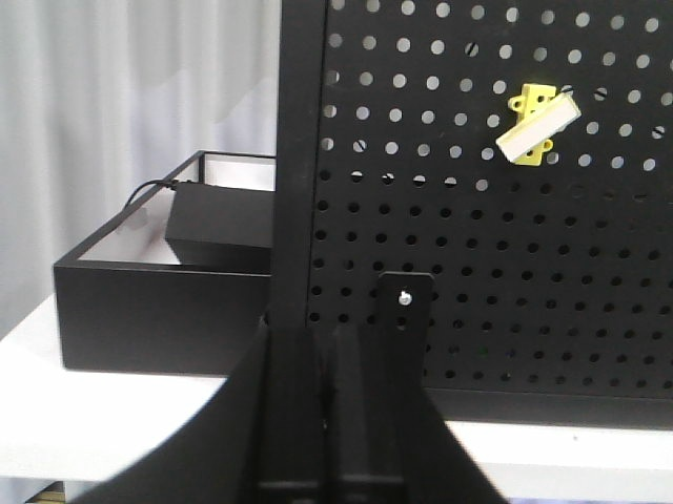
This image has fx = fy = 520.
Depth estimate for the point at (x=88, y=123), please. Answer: 97.8 centimetres.
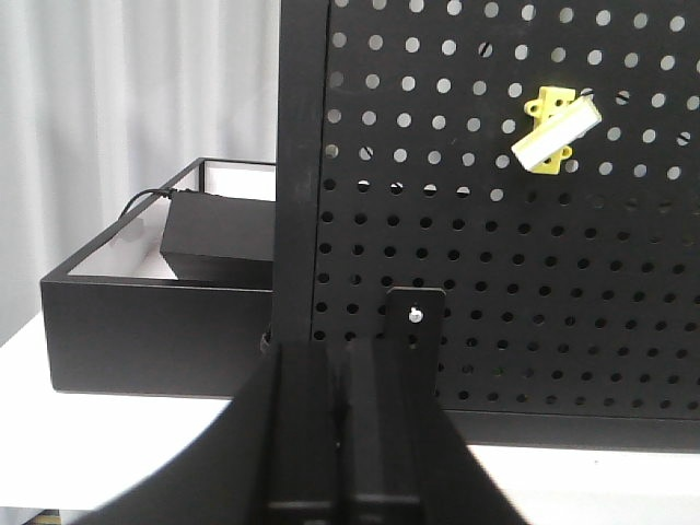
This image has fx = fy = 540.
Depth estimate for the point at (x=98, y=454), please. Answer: 28.3 centimetres.
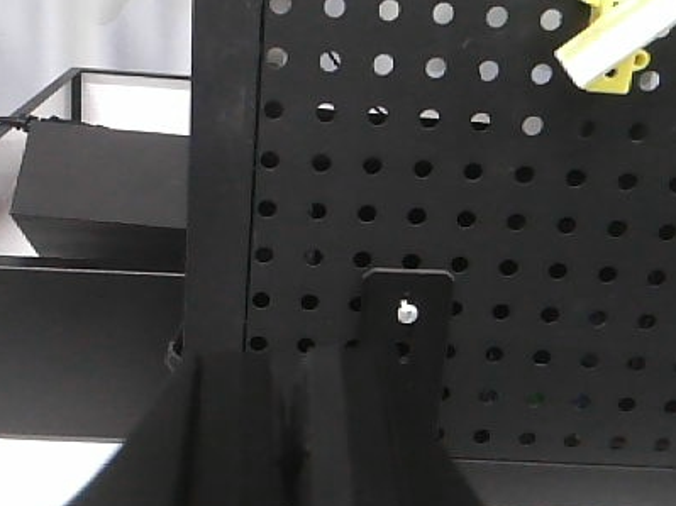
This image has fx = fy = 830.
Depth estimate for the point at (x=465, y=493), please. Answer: 8.3 centimetres.
